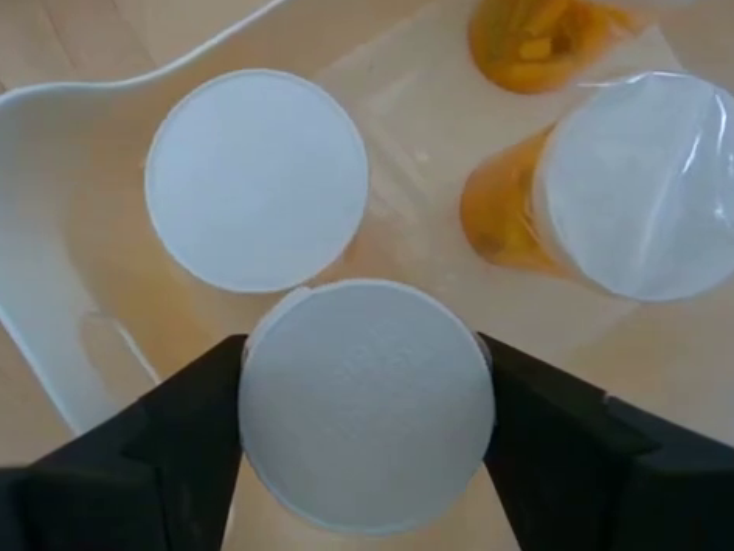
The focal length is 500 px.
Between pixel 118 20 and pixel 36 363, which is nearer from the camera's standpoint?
pixel 36 363

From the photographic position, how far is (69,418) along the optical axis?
8.8 cm

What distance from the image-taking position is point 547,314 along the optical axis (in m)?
0.17

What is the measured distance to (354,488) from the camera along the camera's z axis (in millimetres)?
87

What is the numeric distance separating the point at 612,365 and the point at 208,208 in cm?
14.5

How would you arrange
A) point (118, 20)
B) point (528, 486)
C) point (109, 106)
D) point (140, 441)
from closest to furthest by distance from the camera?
point (140, 441) < point (528, 486) < point (109, 106) < point (118, 20)

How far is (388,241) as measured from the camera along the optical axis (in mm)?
168

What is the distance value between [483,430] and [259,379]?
0.130ft

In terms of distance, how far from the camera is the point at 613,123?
0.10m

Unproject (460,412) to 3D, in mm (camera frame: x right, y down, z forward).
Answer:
(16, 23, 88)

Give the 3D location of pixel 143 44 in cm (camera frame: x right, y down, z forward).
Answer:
(-7.5, -7.8, 16.0)

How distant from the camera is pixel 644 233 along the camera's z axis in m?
0.10

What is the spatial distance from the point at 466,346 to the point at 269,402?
0.04 m

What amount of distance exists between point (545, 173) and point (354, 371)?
55 millimetres

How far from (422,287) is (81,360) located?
107 millimetres

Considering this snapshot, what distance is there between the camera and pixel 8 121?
0.09m

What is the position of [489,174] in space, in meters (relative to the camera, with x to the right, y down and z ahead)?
(0.035, -0.030, 0.151)

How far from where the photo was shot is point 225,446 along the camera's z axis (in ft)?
0.27

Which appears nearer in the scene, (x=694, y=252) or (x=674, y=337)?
(x=694, y=252)

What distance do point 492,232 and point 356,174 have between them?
0.218 ft

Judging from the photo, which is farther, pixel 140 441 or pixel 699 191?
pixel 699 191

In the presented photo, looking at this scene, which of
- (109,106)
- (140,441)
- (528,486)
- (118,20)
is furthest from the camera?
(118,20)

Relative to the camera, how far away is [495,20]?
158 millimetres
